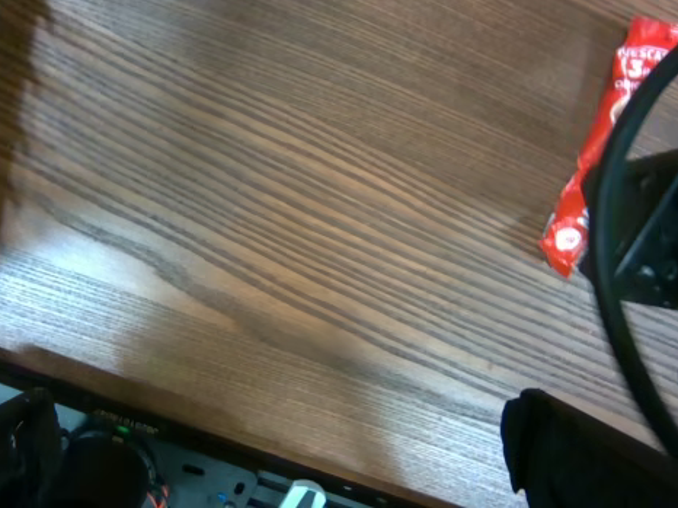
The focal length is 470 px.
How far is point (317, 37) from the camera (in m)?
0.276
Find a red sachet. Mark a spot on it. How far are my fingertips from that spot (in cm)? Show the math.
Where the fingertips would meet: pixel (283, 413), depth ≈ 9.5 cm
Red sachet: pixel (656, 35), depth ≈ 26.8 cm
Forward = object depth - fingertip depth = 26.8 - 9.5 = 17.3 cm
Right of the fingertips ≈ 21.2 cm
Down from the fingertips ≈ -15.5 cm
Distance = √(forward² + right² + down²) = √(17.3² + 21.2² + (-15.5)²) = 31.4 cm
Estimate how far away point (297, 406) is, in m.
0.344
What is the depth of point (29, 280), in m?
0.318
